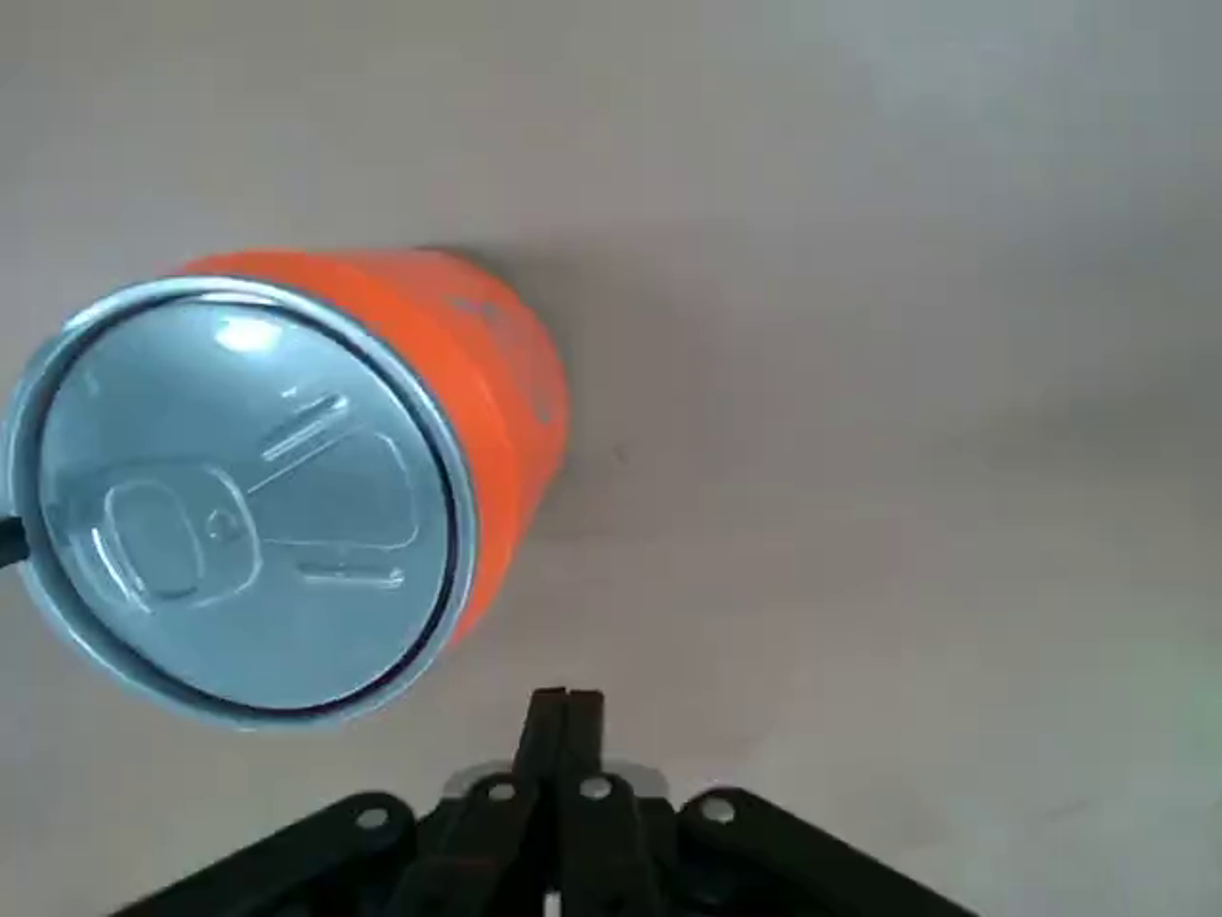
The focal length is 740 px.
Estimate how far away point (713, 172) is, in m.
0.406
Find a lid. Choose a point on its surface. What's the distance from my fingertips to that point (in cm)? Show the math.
Where the fingertips would meet: at (573, 721), depth ≈ 15.6 cm
Lid: at (243, 491), depth ≈ 24.7 cm
Ahead = object depth - fingertip depth = 24.7 - 15.6 = 9.1 cm
Right of the fingertips ≈ -11.6 cm
Down from the fingertips ≈ -4.4 cm
Distance = √(ahead² + right² + down²) = √(9.1² + (-11.6)² + (-4.4)²) = 15.4 cm
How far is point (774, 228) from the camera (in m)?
0.412
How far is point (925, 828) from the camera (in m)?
0.514
